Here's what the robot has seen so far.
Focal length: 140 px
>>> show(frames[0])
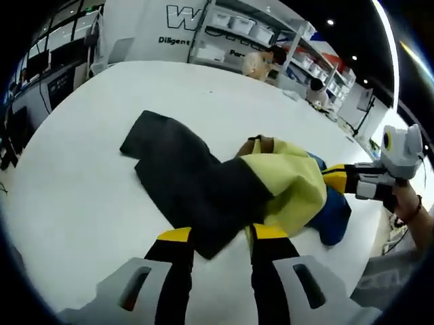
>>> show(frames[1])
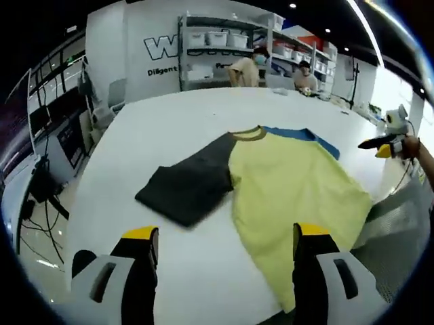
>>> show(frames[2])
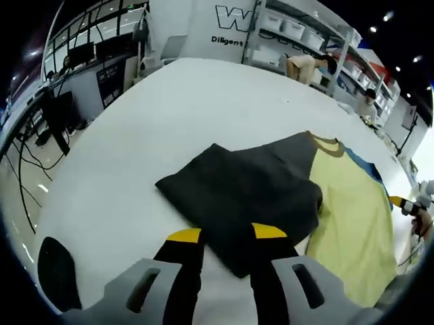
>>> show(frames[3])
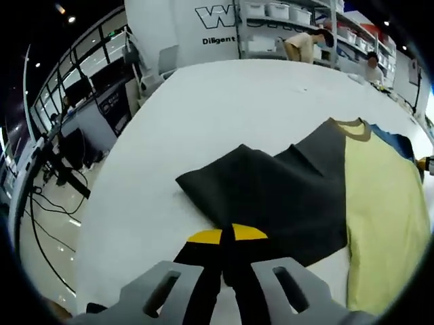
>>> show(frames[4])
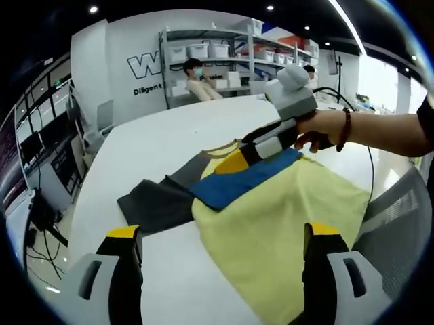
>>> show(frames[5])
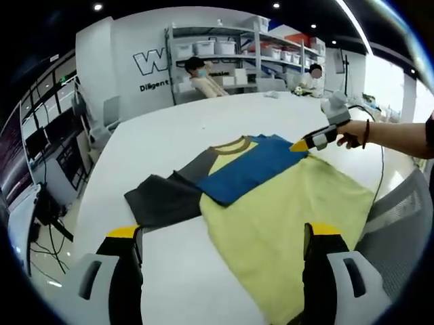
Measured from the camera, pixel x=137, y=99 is 207.2 centimeters away.
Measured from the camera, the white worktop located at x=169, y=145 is 46.8 centimeters away.
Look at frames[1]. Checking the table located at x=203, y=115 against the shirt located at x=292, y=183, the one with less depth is the shirt.
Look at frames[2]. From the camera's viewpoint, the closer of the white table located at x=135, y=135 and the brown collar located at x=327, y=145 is the white table.
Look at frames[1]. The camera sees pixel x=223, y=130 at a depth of 45.0 centimeters.
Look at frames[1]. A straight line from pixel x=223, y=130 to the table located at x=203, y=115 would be 15.1 centimeters long.
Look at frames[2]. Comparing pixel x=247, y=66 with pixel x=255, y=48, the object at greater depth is pixel x=255, y=48.
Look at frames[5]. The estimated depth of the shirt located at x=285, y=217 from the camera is 22.3 centimeters.
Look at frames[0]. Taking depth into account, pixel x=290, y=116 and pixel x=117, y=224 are 59.6 centimeters apart.
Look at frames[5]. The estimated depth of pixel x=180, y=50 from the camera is 156.1 centimeters.
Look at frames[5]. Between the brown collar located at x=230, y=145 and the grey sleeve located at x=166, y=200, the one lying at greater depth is the brown collar.
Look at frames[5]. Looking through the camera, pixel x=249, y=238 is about 20.1 centimeters away.
